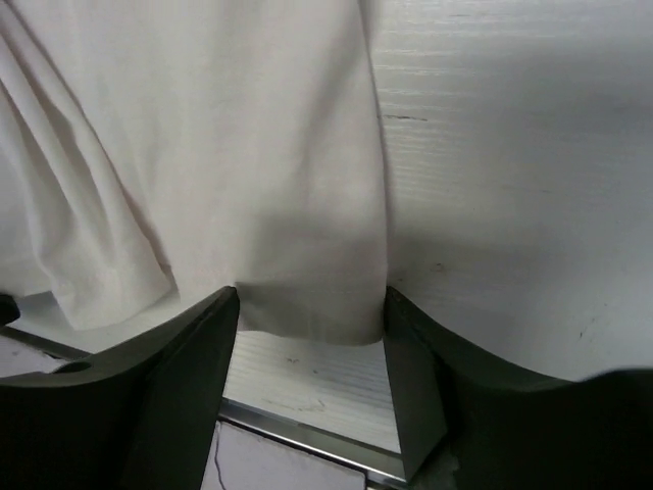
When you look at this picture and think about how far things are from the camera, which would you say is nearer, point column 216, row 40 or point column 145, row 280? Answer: point column 216, row 40
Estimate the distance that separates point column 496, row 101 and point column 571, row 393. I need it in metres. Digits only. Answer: 0.087
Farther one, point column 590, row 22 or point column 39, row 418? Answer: point column 590, row 22
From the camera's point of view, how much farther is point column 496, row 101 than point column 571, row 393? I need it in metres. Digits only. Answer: 0.065
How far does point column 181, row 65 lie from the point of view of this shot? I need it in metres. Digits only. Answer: 0.132
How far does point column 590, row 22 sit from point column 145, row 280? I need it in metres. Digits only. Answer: 0.178
